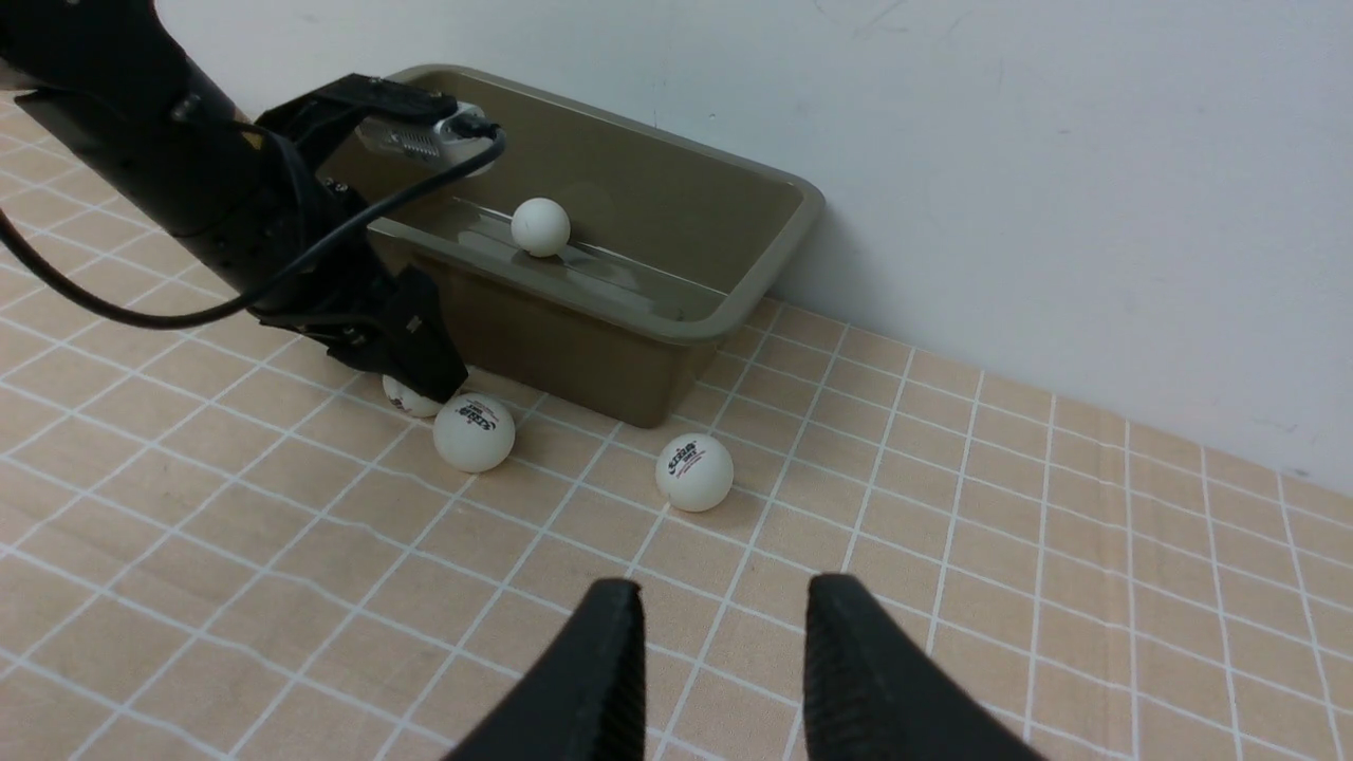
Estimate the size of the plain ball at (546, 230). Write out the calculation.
True size: about 4.0 cm
Endpoints: (516, 210), (566, 243)
Size in pixels = sqrt((566 - 516)^2 + (243 - 210)^2) = 60 px
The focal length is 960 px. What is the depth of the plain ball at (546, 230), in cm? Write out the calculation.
Depth = focal length * true size / size in pixels = 960 * 4.0 / 60 = 64.0 cm
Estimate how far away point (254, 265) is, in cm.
40.6
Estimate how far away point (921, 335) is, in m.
0.67
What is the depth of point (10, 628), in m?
0.38
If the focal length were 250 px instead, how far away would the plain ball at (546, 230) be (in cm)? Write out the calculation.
Depth = focal length * true size / size in pixels = 250 * 4.0 / 60 = 16.7 cm
